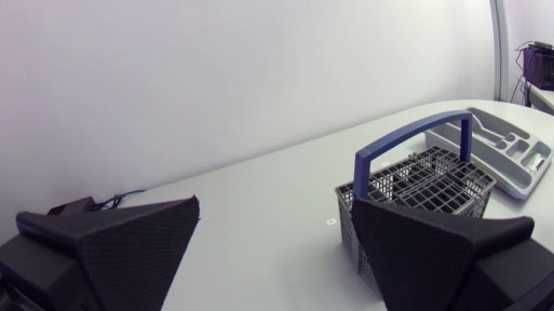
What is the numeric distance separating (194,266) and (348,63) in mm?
726

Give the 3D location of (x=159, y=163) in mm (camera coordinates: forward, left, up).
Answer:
(718, 375, -30)

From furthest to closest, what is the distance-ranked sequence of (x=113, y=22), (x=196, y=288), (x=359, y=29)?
(x=359, y=29)
(x=113, y=22)
(x=196, y=288)

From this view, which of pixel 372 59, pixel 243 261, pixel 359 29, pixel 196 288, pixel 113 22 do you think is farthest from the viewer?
pixel 372 59

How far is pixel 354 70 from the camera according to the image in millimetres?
759

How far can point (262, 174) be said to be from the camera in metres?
0.674

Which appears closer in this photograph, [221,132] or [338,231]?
[338,231]

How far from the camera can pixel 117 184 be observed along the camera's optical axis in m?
0.703

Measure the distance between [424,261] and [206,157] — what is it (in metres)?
0.742

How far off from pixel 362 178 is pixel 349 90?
0.607 metres

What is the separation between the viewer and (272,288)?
347 millimetres

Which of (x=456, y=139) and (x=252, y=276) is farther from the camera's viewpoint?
(x=456, y=139)

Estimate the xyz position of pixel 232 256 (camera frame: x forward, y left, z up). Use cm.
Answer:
(42.7, 8.2, -19.0)

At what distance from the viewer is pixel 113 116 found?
0.619m

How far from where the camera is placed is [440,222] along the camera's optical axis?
0.192ft

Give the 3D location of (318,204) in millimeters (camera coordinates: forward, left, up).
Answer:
(511, -87, -105)

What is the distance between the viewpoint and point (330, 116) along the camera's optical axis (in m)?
0.804

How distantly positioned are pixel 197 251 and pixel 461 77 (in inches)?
50.79

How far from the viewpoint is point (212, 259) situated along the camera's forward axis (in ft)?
1.400

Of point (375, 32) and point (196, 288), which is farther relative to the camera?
point (375, 32)

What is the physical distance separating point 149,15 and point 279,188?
0.595 m

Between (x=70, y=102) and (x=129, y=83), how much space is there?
228 mm

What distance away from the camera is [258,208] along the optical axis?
0.542 m
